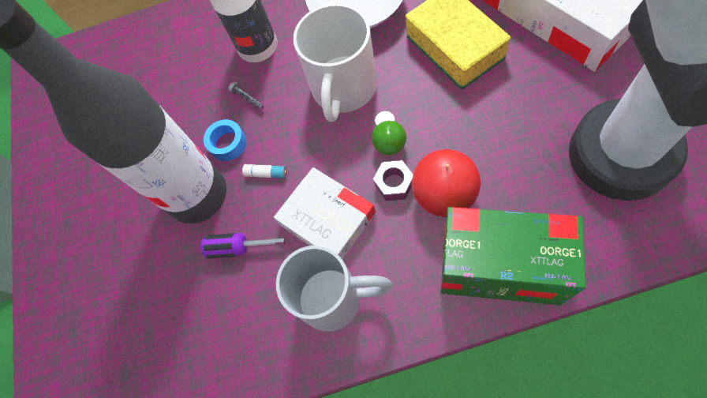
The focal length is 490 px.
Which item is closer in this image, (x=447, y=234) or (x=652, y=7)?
(x=652, y=7)

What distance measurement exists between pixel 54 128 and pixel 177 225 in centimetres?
24.3

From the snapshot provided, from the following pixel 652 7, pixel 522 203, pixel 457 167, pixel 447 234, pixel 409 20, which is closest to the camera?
pixel 652 7

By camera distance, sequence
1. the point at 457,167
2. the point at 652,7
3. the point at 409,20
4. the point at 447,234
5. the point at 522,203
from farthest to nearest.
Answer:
the point at 409,20
the point at 522,203
the point at 457,167
the point at 447,234
the point at 652,7

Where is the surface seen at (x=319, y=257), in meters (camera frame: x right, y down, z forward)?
(-0.034, 0.057, 0.478)

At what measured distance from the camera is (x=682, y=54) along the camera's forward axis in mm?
332

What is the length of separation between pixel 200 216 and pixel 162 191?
80 millimetres

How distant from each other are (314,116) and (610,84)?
1.150 ft

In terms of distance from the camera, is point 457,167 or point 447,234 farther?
point 457,167

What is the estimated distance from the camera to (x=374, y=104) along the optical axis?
60.1 cm

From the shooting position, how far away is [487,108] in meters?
0.58

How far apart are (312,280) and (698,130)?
0.45 metres

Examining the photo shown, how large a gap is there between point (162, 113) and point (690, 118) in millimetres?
438

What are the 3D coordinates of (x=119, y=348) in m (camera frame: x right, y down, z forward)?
(-0.253, 0.162, 0.528)

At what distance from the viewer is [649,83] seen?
39.9 cm

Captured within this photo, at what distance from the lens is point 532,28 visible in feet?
1.98

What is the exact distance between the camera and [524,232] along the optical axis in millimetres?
432

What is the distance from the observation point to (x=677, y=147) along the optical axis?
0.49 m

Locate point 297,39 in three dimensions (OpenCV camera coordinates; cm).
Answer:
(-6.2, -17.7, 54.5)

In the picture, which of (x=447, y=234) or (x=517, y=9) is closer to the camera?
(x=447, y=234)

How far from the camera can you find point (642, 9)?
0.38 metres

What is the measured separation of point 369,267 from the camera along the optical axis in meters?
0.53

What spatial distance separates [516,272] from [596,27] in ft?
0.99
